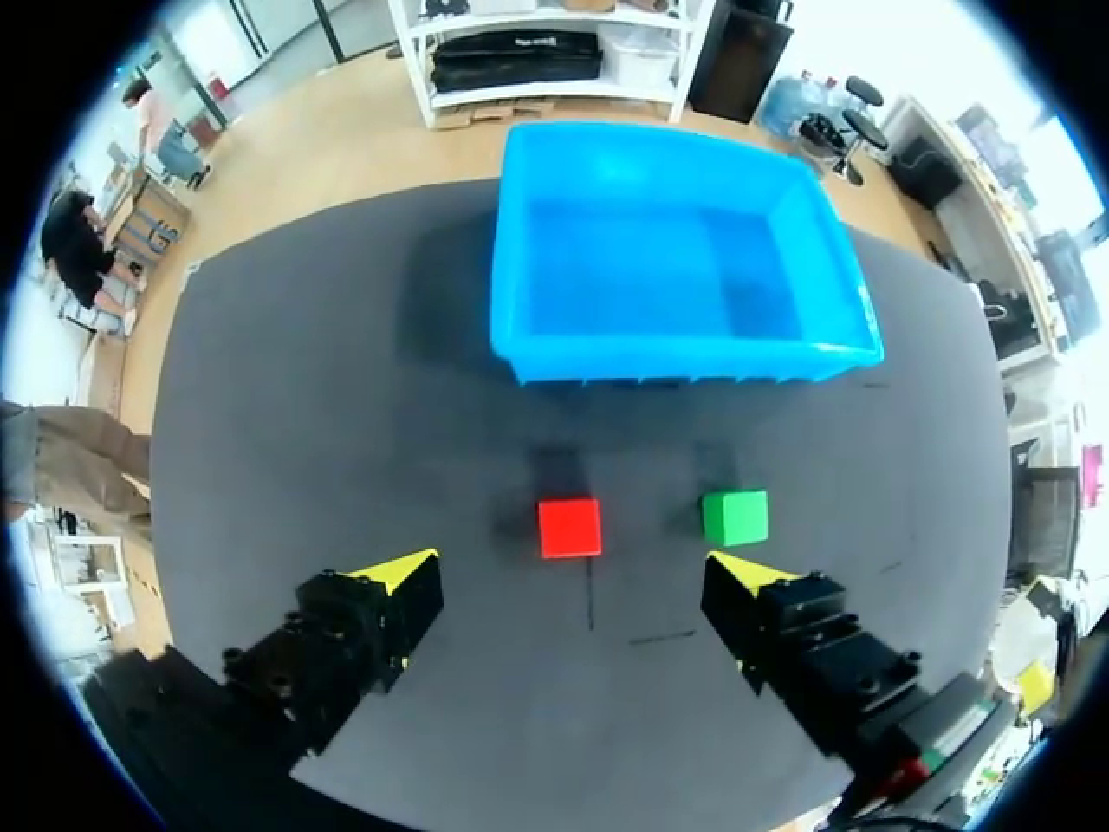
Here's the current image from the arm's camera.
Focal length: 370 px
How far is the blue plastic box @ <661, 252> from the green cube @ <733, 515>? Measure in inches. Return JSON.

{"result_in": 7.2}

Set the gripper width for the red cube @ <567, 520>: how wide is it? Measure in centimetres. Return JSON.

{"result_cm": 3.1}

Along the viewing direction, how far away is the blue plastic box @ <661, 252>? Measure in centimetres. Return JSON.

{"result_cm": 23.6}

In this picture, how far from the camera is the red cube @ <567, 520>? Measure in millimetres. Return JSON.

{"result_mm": 180}

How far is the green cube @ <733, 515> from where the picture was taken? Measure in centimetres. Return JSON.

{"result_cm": 18.2}

